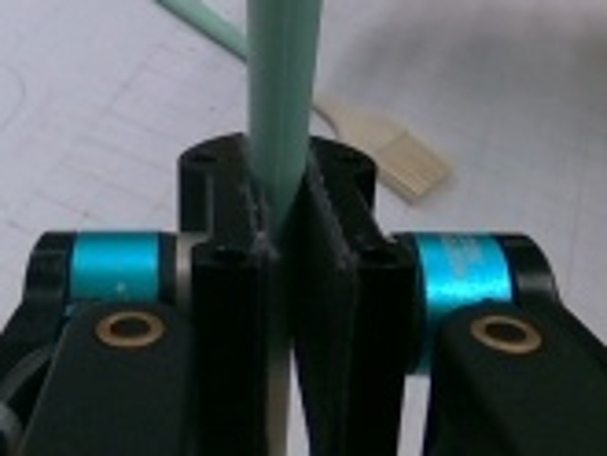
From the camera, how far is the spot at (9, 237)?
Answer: 11.8 in
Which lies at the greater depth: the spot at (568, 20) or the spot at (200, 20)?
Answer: the spot at (568, 20)
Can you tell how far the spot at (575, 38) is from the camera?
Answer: 18.9 in
